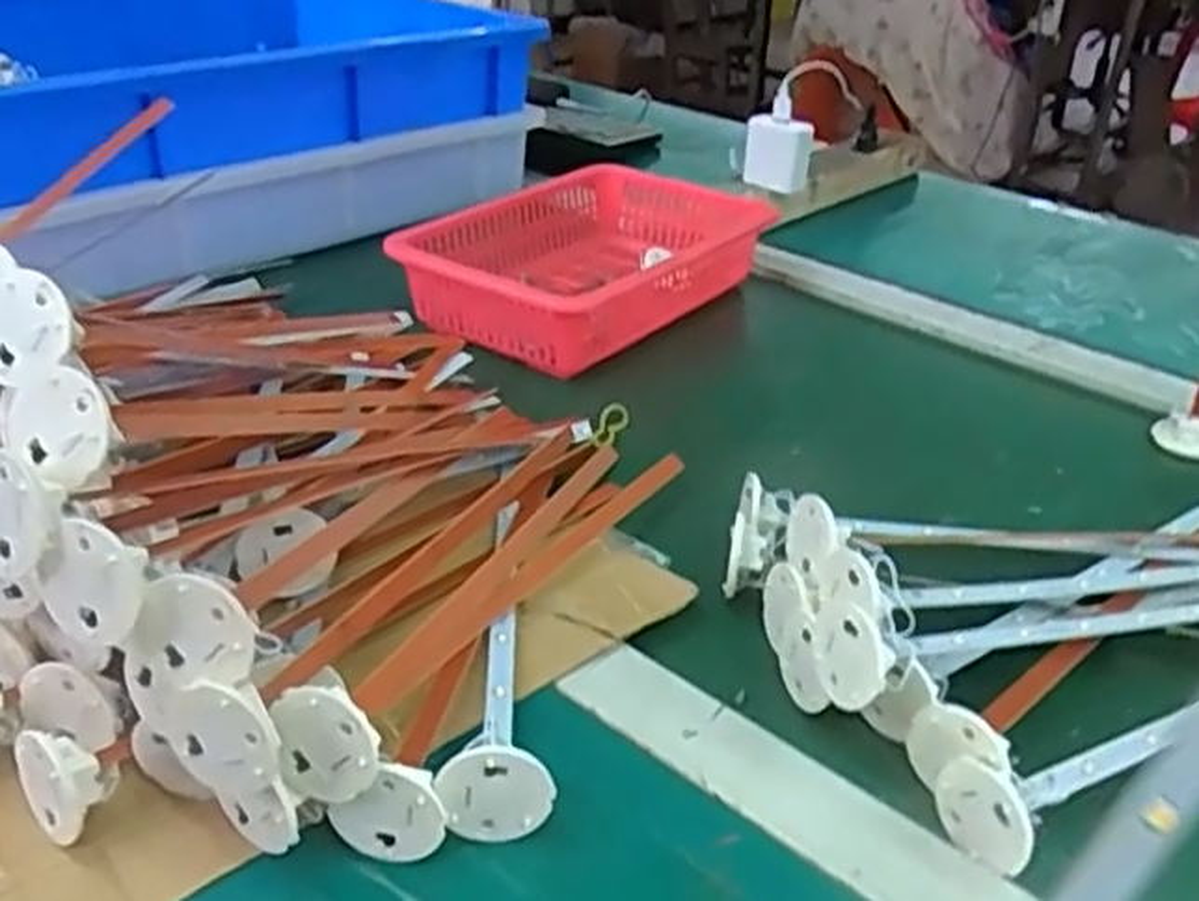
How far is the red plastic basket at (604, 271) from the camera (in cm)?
77.4
